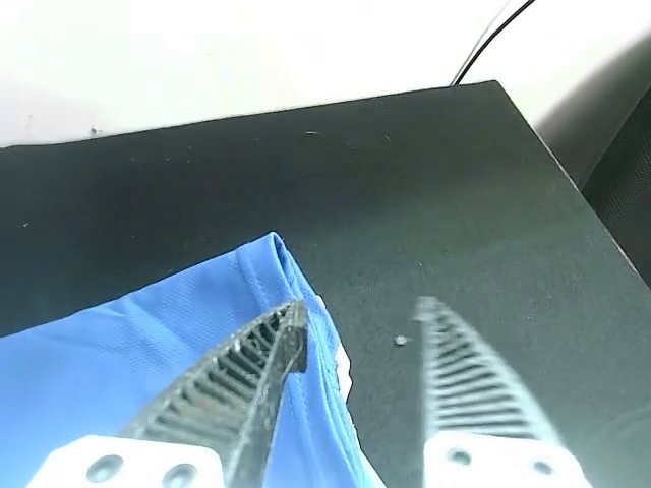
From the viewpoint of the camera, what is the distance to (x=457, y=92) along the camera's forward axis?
42.2 cm

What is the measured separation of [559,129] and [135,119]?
441 millimetres

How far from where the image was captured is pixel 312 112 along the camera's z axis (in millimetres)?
380

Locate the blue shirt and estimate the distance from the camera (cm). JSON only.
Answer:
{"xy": [154, 356], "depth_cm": 24.6}

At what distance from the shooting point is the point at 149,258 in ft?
0.959

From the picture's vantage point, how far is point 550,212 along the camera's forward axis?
36.9cm

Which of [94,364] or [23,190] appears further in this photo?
[23,190]

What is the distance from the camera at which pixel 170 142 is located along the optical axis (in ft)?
1.111

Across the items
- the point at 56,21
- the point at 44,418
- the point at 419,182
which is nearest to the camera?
the point at 44,418

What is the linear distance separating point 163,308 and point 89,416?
0.064 m

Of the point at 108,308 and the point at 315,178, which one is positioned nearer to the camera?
the point at 108,308

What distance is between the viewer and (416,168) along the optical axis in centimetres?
36.8

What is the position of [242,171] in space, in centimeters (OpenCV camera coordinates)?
(-6.7, -5.4, 33.7)

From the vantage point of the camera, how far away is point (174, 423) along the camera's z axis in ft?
0.279

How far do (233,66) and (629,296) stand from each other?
1.128ft

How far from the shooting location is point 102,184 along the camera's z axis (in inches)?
12.30

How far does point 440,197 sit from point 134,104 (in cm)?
24.2

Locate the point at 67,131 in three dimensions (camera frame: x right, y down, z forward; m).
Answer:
(-0.195, -0.082, 0.336)
